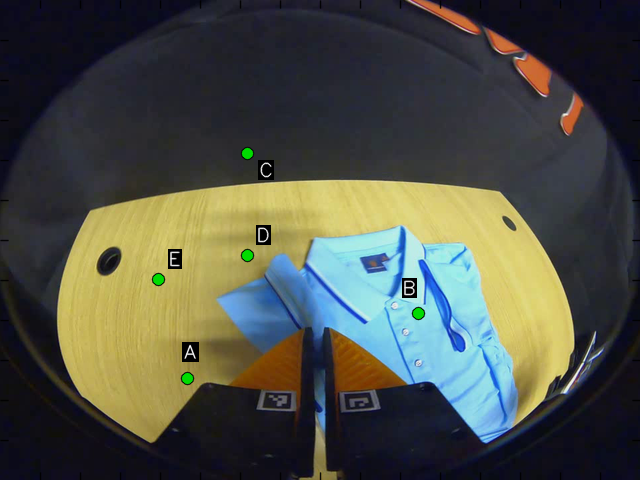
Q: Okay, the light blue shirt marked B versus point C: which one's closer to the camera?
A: the light blue shirt marked B
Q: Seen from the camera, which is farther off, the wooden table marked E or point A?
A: the wooden table marked E
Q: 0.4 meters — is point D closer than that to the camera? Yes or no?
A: yes
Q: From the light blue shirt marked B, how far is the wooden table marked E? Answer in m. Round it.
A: 0.32 meters
